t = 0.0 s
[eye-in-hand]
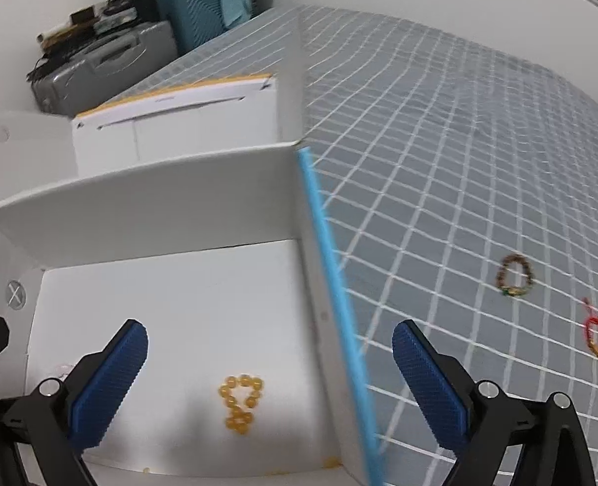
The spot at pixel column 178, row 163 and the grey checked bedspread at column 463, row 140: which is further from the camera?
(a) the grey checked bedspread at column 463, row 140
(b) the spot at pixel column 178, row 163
a
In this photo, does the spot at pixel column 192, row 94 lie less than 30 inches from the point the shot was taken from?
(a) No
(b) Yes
b
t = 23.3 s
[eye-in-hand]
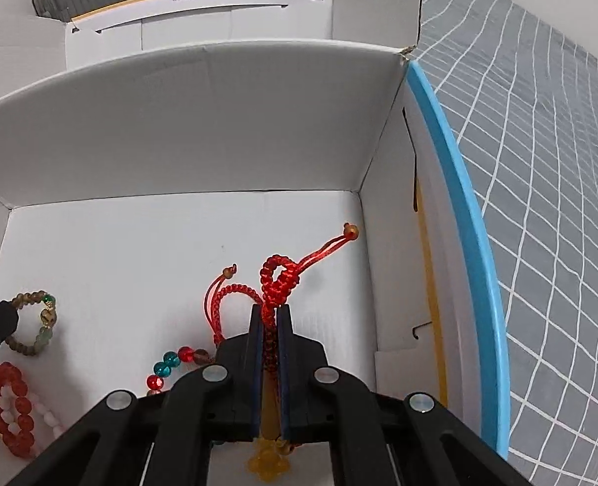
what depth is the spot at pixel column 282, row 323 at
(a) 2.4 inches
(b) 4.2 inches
b
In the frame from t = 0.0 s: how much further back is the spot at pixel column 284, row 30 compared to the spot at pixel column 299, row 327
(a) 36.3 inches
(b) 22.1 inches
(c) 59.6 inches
b
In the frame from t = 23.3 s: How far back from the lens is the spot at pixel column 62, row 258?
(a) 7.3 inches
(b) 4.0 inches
a
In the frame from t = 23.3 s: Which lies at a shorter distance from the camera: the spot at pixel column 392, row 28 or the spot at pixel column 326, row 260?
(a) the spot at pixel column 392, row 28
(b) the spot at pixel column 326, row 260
a
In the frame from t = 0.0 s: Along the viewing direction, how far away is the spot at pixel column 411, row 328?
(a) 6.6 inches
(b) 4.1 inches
b
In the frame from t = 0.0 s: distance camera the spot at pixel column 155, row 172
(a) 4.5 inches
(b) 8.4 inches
b
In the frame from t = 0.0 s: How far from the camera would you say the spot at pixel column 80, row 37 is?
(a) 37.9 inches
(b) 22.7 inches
b
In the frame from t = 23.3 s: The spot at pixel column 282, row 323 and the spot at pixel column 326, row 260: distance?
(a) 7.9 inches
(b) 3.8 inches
b
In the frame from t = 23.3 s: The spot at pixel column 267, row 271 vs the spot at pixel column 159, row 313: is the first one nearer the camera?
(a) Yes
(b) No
a
